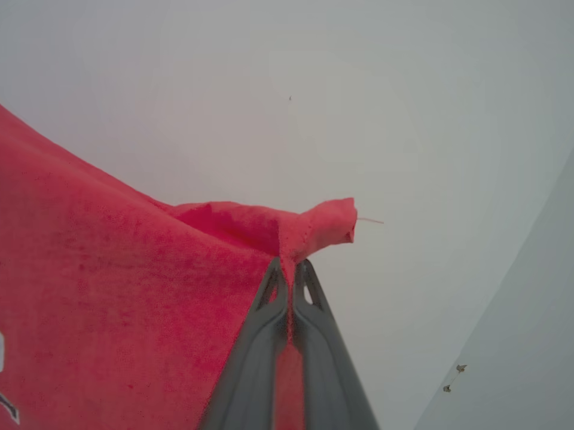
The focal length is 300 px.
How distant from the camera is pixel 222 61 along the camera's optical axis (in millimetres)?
332

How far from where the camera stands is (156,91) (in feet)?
1.091

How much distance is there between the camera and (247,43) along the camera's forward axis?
13.02 inches

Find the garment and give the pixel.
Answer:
(84, 268)

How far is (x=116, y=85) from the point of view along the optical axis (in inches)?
12.88

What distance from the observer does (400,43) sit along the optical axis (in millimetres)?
336

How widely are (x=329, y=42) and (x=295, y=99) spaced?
0.076m

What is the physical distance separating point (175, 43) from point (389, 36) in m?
0.243

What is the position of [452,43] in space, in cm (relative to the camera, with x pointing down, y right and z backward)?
(-20.1, 19.3, -33.8)

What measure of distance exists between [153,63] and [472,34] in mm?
370

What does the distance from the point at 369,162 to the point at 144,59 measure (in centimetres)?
28.7

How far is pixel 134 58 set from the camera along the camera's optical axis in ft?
1.059

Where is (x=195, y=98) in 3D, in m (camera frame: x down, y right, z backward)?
(-0.134, -0.105, -0.338)

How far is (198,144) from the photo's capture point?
350 mm

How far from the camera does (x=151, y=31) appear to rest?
319 millimetres
